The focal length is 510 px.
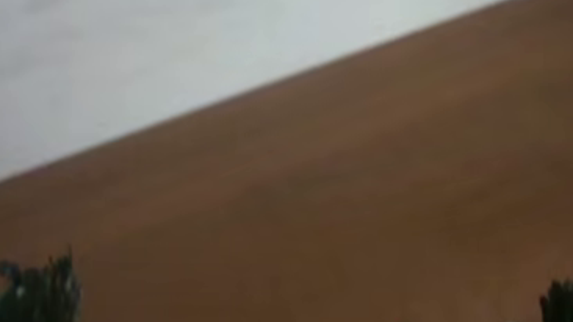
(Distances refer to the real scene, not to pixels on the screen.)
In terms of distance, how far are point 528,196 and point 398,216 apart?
10.9 cm

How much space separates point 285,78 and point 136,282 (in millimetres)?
281

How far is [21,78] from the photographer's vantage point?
1.650ft

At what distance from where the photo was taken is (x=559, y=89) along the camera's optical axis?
1.613 ft

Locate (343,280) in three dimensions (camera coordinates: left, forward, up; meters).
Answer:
(-0.044, 0.393, -0.091)

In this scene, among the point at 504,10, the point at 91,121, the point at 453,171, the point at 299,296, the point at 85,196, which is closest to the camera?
the point at 299,296

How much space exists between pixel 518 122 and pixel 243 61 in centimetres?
30.1

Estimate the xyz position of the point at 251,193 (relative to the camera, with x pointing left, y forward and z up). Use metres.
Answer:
(0.032, 0.477, -0.029)

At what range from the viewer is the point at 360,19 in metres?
0.594

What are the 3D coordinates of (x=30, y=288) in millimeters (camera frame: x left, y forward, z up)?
(43, 90, -21)

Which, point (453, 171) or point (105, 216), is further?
point (105, 216)

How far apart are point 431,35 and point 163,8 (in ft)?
1.028

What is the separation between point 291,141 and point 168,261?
165mm

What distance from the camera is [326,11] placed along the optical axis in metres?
0.571

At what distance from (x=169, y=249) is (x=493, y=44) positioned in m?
0.415

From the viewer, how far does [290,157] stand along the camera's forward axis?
50.0cm

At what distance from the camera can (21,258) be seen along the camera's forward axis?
0.476m

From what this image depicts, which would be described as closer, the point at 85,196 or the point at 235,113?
the point at 85,196

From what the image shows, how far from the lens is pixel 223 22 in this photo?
53.7 centimetres

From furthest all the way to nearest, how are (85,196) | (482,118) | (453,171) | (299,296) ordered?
(85,196), (482,118), (453,171), (299,296)

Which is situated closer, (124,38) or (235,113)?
(124,38)

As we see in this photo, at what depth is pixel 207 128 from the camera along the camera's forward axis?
1.818 ft

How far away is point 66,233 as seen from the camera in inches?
19.16
